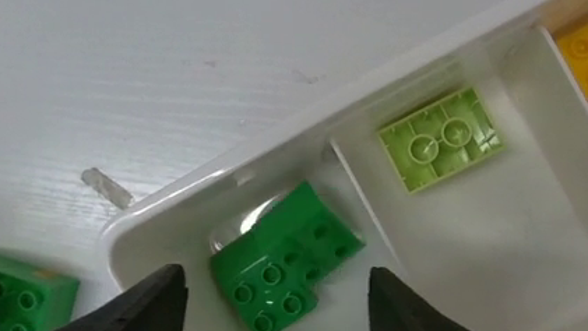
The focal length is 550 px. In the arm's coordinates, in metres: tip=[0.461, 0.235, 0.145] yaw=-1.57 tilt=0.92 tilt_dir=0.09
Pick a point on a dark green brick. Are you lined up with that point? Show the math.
Dark green brick: pixel (284, 261)
Going straight down, the gripper lands at: (310, 260)
Gap right in the image: about -0.011 m
Gap up in the image: about 0.000 m
Image right, in the arm's axes = (cos(yaw), sin(yaw)) = (cos(-1.57), sin(-1.57)) = (0.001, -1.000)
Image up, in the arm's axes = (-sin(yaw), cos(yaw)) = (1.000, 0.001)
Move = gap right * image right + gap up * image up = -0.011 * (0.001, -1.000) + 0.000 * (1.000, 0.001) = (0.000, 0.011) m
New position = tip + move = (0.461, 0.235) + (0.000, 0.011) = (0.461, 0.246) m
Length of the move = sqrt(0.000^2 + 0.011^2) = 0.011 m
Lined up (within 0.02 m)? 0.011 < 0.02, so yes
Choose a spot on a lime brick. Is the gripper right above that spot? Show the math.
Lime brick: pixel (440, 137)
Going straight down, the gripper lands at: (310, 260)
Gap right in the image: about 0.058 m
Gap up in the image: about 0.054 m
Image right, in the arm's axes = (cos(yaw), sin(yaw)) = (cos(-1.57), sin(-1.57)) = (0.001, -1.000)
Image up, in the arm's axes = (-sin(yaw), cos(yaw)) = (1.000, 0.001)
Move = gap right * image right + gap up * image up = 0.058 * (0.001, -1.000) + 0.054 * (1.000, 0.001) = (0.054, -0.058) m
New position = tip + move = (0.461, 0.235) + (0.054, -0.058) = (0.515, 0.177) m
Length of the move = sqrt(0.054^2 + (-0.058)^2) = 0.079 m
Lined up (within 0.02 m)? 0.079 >= 0.02, so no
